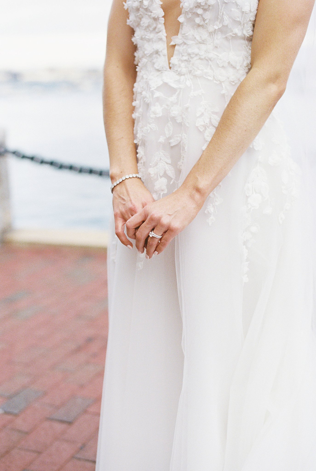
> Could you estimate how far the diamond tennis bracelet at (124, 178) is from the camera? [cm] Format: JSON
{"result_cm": 135.1}
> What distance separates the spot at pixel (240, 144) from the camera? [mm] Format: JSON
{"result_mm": 1258}
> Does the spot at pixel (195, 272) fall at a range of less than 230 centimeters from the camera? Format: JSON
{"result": true}
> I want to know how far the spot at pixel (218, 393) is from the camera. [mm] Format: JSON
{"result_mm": 1339}
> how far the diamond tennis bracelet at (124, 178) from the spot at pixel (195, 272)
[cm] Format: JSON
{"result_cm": 22.7}
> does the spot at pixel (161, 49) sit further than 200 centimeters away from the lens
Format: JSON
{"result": false}
